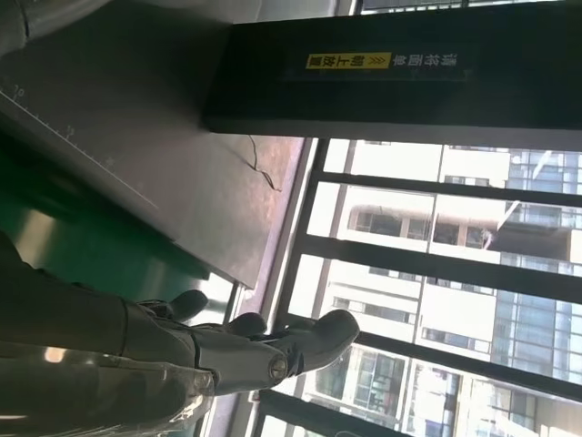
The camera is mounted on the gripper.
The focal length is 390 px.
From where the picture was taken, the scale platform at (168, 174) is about 15.9 inches away.
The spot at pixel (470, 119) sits 14.4 inches from the camera.
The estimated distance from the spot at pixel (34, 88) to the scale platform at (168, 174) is 6.7 inches.
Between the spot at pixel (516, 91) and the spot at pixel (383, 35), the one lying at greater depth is the spot at pixel (383, 35).
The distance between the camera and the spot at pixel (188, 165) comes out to 17.2 inches.
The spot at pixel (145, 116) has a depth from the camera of 13.9 inches.
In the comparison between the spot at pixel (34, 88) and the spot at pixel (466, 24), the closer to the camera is the spot at pixel (34, 88).
